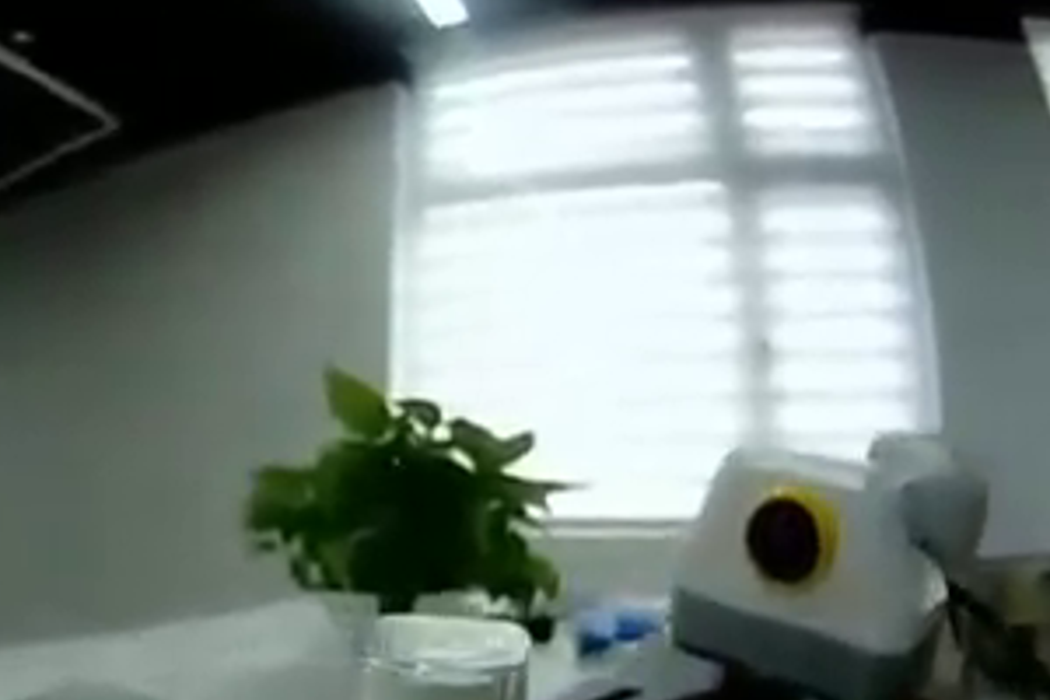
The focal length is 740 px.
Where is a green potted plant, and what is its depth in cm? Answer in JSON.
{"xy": [411, 512], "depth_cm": 79.4}
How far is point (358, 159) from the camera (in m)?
2.62
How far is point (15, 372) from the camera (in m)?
3.22
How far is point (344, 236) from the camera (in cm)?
261.5
